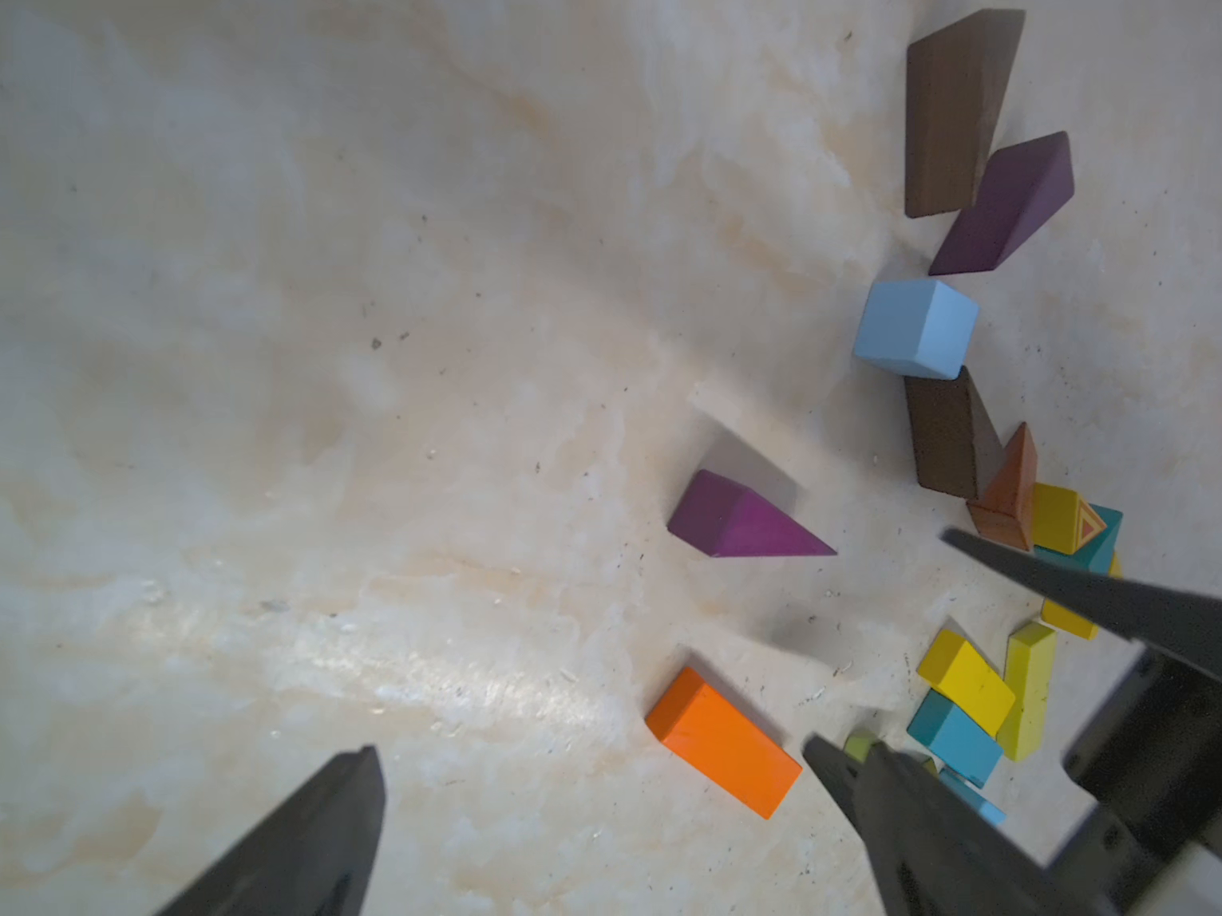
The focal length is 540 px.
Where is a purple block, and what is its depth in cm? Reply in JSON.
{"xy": [728, 522], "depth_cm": 18.8}
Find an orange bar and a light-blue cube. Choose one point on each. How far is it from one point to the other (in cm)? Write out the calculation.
Orange bar: pixel (701, 728), depth ≈ 21.9 cm
Light-blue cube: pixel (919, 315), depth ≈ 20.9 cm
Gap in the image plane ≈ 17.6 cm
Depth gap = 21.9 − 20.9 = 1.0 cm
Total distance = √(gap in the image plane² + depth gap²) = √(17.6² + 1.0²) = 17.6 cm
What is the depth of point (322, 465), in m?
0.150
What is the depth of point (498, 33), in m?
0.146
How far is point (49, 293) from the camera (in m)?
0.118
